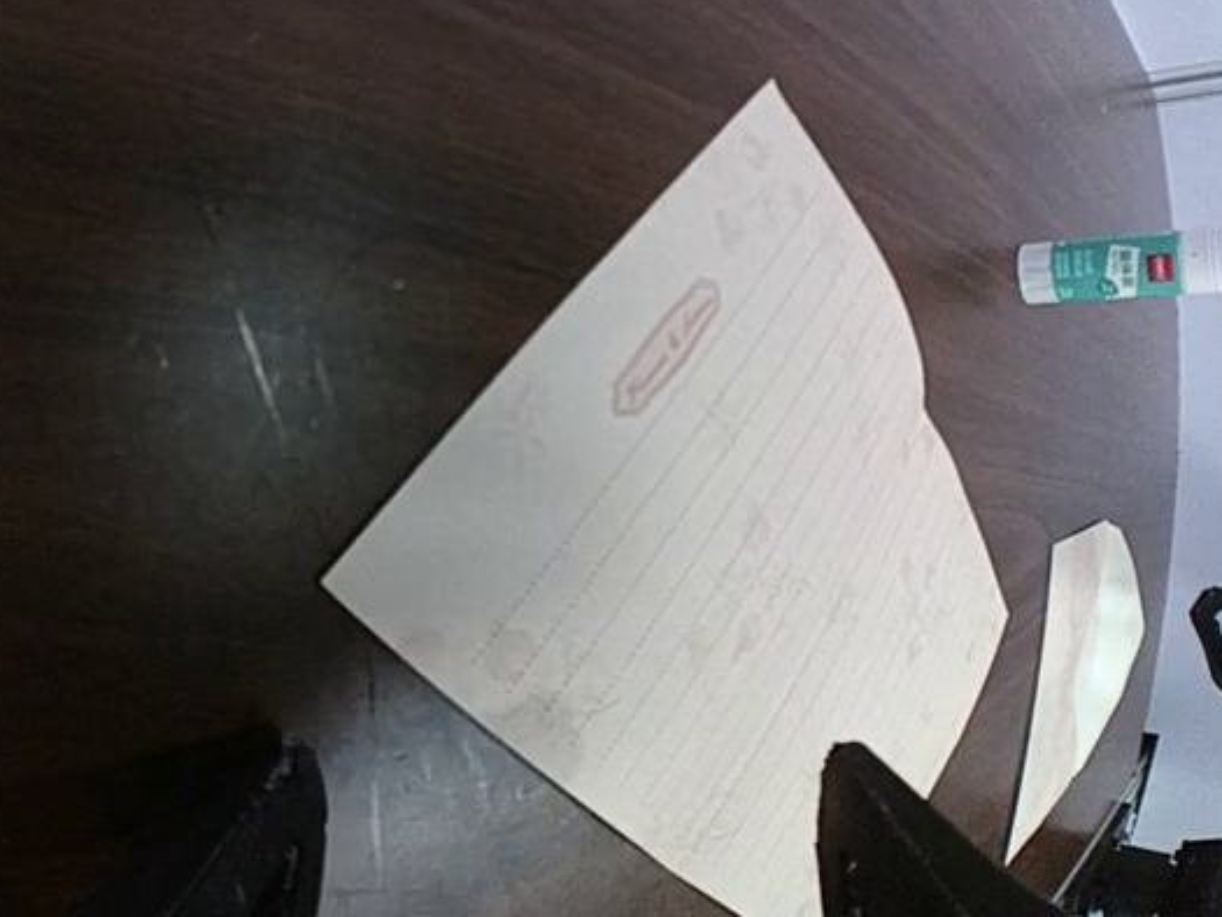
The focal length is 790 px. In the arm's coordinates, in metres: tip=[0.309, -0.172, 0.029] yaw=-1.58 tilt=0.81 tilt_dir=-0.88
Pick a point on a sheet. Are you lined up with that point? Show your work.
Sheet: pixel (685, 557)
Going straight down, the gripper lands at: (471, 733)
Offset right in the picture ~ 0.047 m
Offset up in the picture ~ 0.023 m
Picture right, in the arm's axes = (cos(yaw), sin(yaw)) = (cos(-1.58), sin(-1.58)) = (-0.009, -1.000)
Picture up, in the arm's axes = (-sin(yaw), cos(yaw)) = (1.000, -0.009)
Move = offset right * picture right + offset up * picture up = 0.047 * (-0.009, -1.000) + 0.023 * (1.000, -0.009) = (0.023, -0.047) m
Target = tip + move = (0.309, -0.172) + (0.023, -0.047) = (0.332, -0.219) m
Distance to move = sqrt(0.023**2 + (-0.047)**2) = 0.052 m
Lined up (within 0.02 m)? 0.052 >= 0.02, so no
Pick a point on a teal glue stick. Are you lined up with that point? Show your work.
Teal glue stick: pixel (1181, 264)
Going straight down, the gripper lands at: (471, 733)
Offset right in the picture ~ 0.238 m
Offset up in the picture ~ 0.102 m
Picture right, in the arm's axes = (cos(yaw), sin(yaw)) = (cos(-1.58), sin(-1.58)) = (-0.009, -1.000)
Picture up, in the arm's axes = (-sin(yaw), cos(yaw)) = (1.000, -0.009)
Move = offset right * picture right + offset up * picture up = 0.238 * (-0.009, -1.000) + 0.102 * (1.000, -0.009) = (0.100, -0.239) m
Target = tip + move = (0.309, -0.172) + (0.100, -0.239) = (0.409, -0.411) m
Distance to move = sqrt(0.100**2 + (-0.239)**2) = 0.259 m
Lined up (within 0.02 m)? 0.259 >= 0.02, so no
